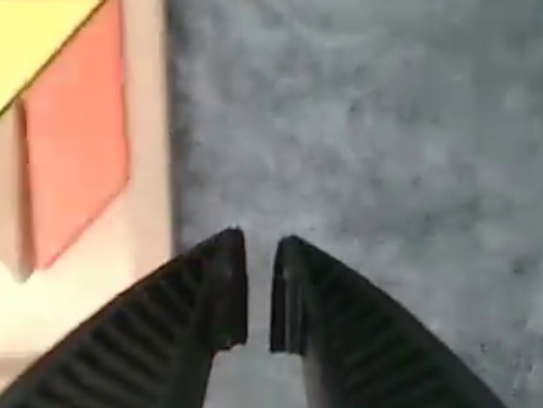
Prompt: the depth at the spot at (149, 83)?
(a) 96 mm (b) 47 mm (c) 195 mm
Response: c

Prompt: the depth at the spot at (228, 185)?
(a) 714 mm (b) 210 mm (c) 387 mm
Response: b

Prompt: the depth at the spot at (137, 42)?
(a) 95 mm (b) 193 mm
Response: b

Prompt: the depth at the spot at (413, 9)?
(a) 1046 mm (b) 345 mm (c) 198 mm (d) 600 mm
Response: c

Prompt: the depth at the spot at (484, 164)?
(a) 318 mm (b) 207 mm (c) 134 mm
Response: b

Prompt: the depth at the spot at (469, 342)?
(a) 547 mm (b) 217 mm (c) 868 mm (d) 344 mm
Response: b

Prompt: What's the distance from my viewpoint to the spot at (349, 227)?
(a) 112 mm (b) 211 mm (c) 397 mm
Response: b

Prompt: I want to know how far the spot at (149, 83) is from the spot at (413, 9).
(a) 74 mm (b) 132 mm
Response: a

